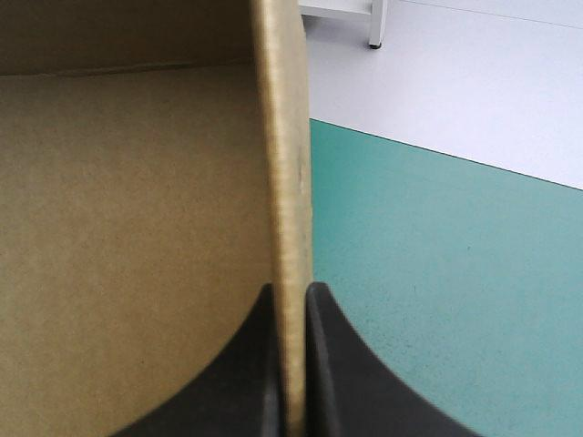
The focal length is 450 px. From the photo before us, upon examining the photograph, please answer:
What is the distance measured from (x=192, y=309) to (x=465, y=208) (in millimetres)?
489

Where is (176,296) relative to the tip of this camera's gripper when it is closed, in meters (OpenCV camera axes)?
(-0.048, 0.009, 0.064)

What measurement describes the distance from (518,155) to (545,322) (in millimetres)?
247

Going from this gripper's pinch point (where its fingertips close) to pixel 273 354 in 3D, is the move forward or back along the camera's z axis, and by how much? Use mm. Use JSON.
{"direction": "back", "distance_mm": 38}

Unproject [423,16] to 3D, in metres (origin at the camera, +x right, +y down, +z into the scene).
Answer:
(0.247, -0.336, 0.844)

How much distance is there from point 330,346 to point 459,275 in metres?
0.494

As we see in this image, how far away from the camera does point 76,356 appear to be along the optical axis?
19.3 cm

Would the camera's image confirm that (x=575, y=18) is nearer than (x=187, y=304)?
No

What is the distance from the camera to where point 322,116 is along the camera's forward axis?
2.348 ft

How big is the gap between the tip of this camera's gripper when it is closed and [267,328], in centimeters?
3.0

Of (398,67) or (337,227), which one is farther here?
(398,67)

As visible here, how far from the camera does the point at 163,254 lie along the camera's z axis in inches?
7.36

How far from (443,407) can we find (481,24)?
0.664 metres

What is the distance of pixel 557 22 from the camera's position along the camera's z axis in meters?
0.803

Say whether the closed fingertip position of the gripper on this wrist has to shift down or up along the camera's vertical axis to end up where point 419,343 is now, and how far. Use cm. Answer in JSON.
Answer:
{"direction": "down", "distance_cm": 12.8}

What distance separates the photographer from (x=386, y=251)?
0.563m

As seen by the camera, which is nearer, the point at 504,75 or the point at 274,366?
the point at 274,366

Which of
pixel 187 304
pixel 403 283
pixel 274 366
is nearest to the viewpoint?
pixel 274 366

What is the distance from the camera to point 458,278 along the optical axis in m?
0.536

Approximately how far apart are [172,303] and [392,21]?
79.3 centimetres

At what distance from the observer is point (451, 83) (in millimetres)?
736

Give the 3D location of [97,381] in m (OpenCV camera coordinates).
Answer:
(-0.081, 0.078, 0.192)

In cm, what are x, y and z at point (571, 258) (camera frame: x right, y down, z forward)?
(33.4, 7.2, 54.0)

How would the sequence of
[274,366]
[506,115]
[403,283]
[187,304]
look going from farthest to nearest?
[506,115] → [403,283] → [187,304] → [274,366]

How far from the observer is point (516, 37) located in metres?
0.787

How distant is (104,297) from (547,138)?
0.657m

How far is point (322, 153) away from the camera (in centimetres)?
66.6
